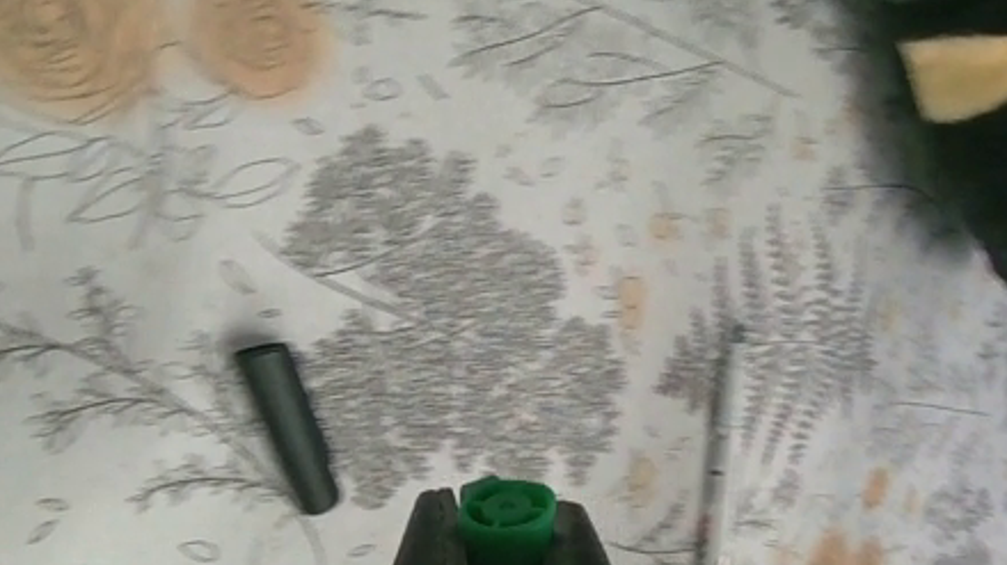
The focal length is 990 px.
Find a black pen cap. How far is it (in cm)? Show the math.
Position in the image: (266, 362)
Edge pixels: (258, 347), (328, 509)
Apparent size = √((328 - 258)² + (509 - 347)²) = 176 px
Actual size ≈ 4.0 cm
Distance = focal length × actual size / apparent size = 990 × 4.0 / 176 = 22.5 cm
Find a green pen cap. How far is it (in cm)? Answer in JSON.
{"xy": [502, 504], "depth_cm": 13.2}
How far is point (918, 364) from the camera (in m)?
0.471
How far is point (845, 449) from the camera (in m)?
0.427
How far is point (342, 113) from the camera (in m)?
0.221
